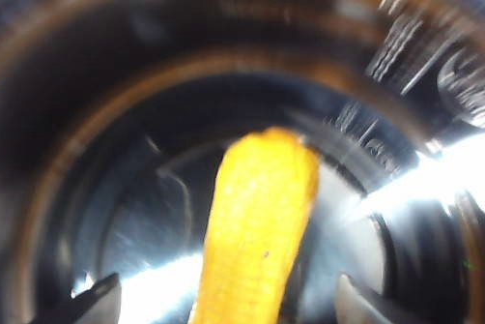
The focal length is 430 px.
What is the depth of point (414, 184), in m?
0.178
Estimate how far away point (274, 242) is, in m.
0.152
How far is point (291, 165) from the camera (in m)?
0.156
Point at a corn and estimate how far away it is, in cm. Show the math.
Position in the image: (250, 278)
Endpoints: (200, 275), (284, 292)
Span in the image = sqrt((284 - 200)^2 + (292 - 275)^2) = 86 px
Physical span: about 3.1 cm
Distance = focal length * physical span / span in the image = 430 * 3.1 / 86 = 15.5 cm
